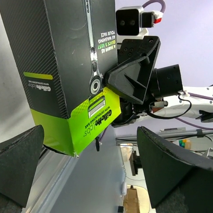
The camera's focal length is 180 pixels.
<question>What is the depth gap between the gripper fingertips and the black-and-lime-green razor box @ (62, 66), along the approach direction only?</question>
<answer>Roughly 2.7 cm.</answer>
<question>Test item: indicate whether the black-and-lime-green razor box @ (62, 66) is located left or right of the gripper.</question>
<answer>Left, judging by the image.</answer>
